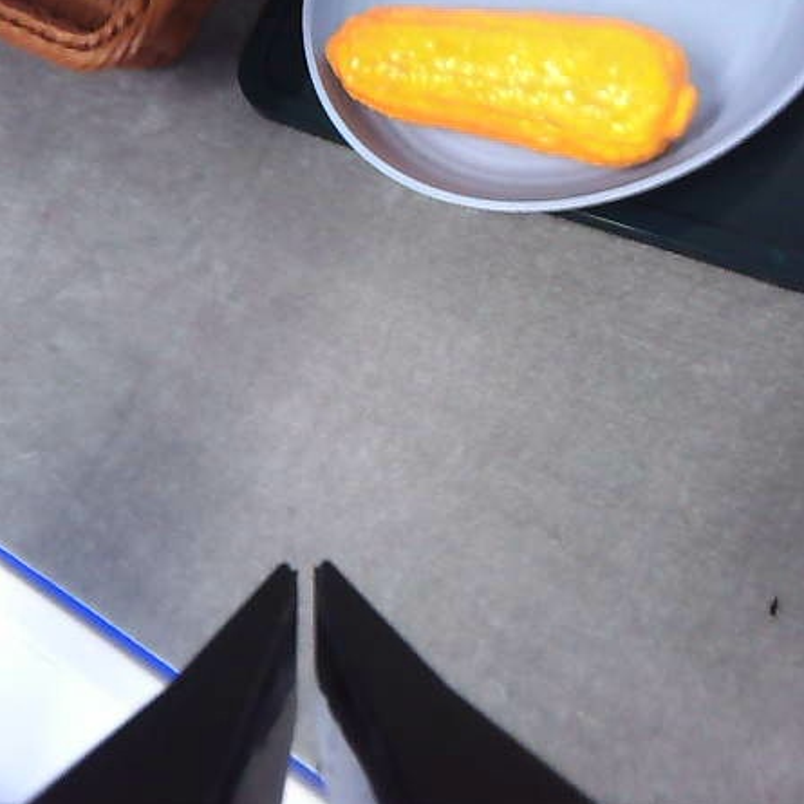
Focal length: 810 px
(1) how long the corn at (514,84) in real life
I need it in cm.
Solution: It measures roughly 13.5 cm.
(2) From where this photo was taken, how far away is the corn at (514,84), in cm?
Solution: That's 28.2 cm.
